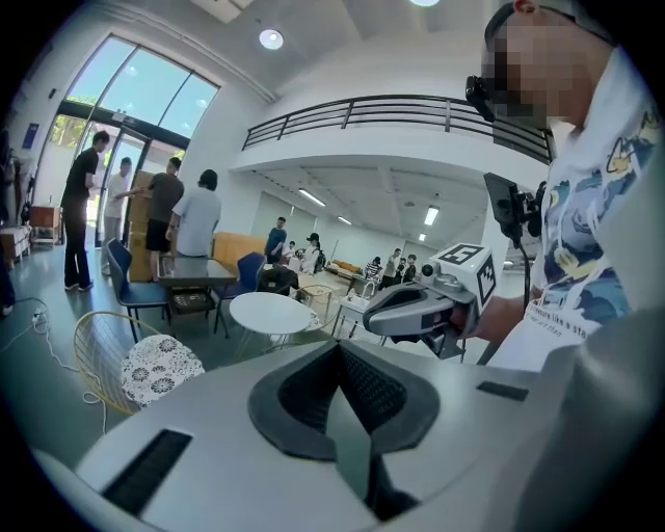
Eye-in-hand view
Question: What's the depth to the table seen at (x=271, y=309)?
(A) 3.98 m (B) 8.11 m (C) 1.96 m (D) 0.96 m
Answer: D

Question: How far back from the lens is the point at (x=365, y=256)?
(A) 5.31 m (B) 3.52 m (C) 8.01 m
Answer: A

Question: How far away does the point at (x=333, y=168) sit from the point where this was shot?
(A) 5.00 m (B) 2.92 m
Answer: B

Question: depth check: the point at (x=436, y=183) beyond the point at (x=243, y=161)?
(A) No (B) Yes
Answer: A

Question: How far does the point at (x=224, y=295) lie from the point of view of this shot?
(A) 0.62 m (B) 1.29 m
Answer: B

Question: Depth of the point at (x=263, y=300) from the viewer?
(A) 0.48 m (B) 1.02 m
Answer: B

